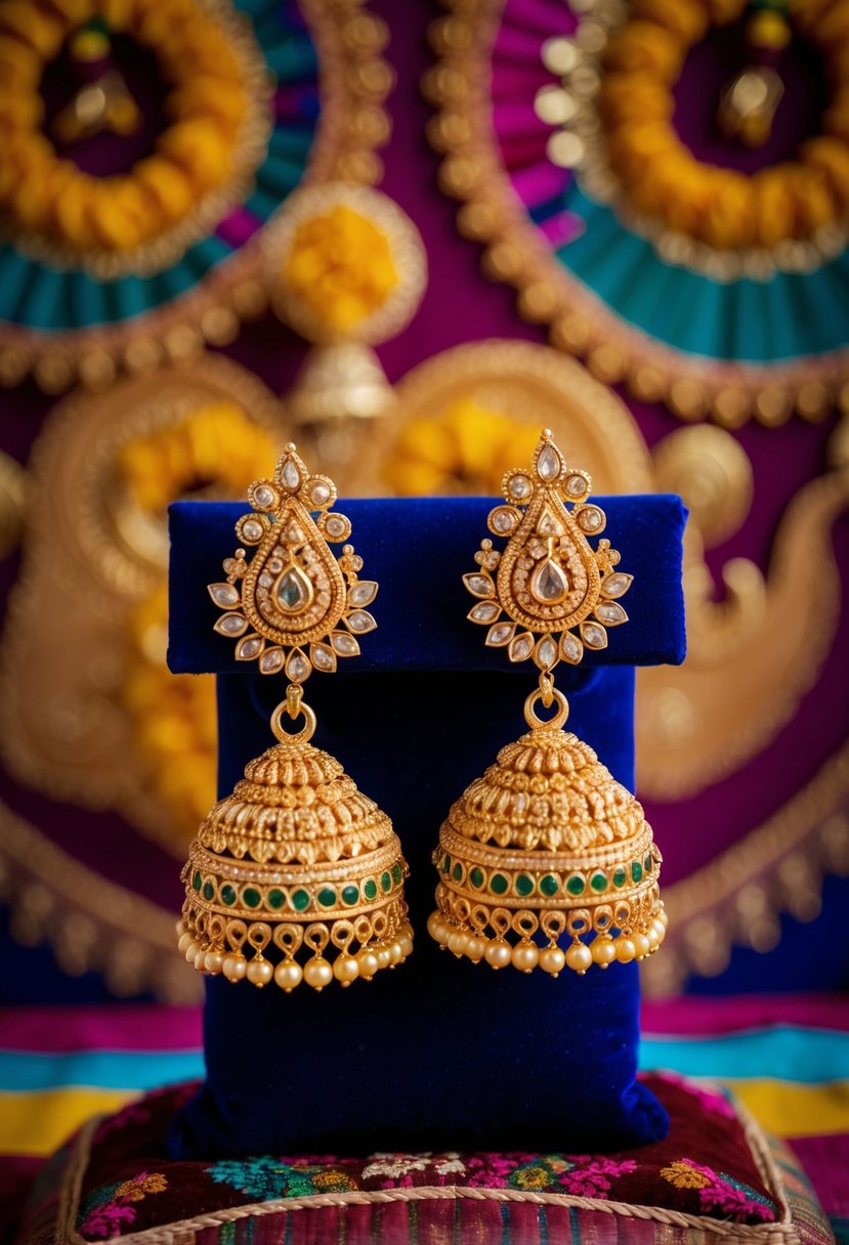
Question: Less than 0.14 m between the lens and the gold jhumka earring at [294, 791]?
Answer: No

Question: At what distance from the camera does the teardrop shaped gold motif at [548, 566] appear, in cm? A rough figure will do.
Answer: Around 21 cm

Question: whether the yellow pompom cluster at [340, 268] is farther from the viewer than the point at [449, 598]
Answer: Yes

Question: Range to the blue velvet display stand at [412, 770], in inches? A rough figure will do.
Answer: Around 9 in

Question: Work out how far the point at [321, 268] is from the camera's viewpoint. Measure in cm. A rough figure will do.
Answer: Around 33 cm

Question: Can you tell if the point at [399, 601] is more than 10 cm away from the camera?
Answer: Yes

